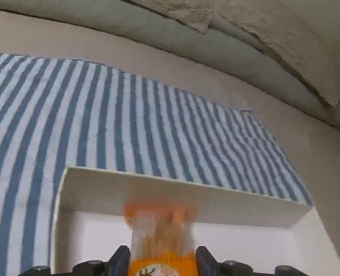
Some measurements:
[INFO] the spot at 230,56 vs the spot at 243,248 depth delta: 567 millimeters.
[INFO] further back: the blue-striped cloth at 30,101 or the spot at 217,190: The blue-striped cloth at 30,101.
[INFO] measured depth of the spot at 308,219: 301 millimeters.
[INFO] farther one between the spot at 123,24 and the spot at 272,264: The spot at 123,24.
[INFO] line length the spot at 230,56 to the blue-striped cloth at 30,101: 697 millimeters.
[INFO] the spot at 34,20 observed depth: 571 millimeters.
